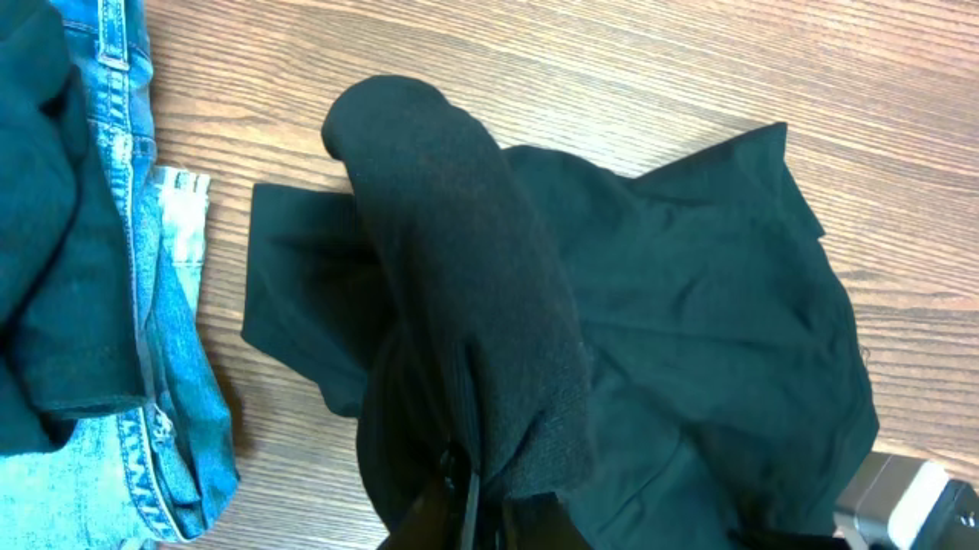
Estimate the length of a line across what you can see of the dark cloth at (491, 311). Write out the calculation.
Real size ≈ 41.4 cm
Edges: (248, 287), (857, 349)
Apparent size = √((857 − 248)² + (349 − 287)²) = 612 px
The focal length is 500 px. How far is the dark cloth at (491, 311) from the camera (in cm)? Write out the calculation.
Depth = focal length × real size / apparent size = 500 × 41.4 / 612 = 33.8 cm
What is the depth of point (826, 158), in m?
0.38
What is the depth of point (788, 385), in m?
0.34
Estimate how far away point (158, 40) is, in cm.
30.8
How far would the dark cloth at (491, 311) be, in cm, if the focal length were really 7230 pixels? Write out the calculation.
Depth = focal length × real size / apparent size = 7230 × 41.4 / 612 = 489.1 cm
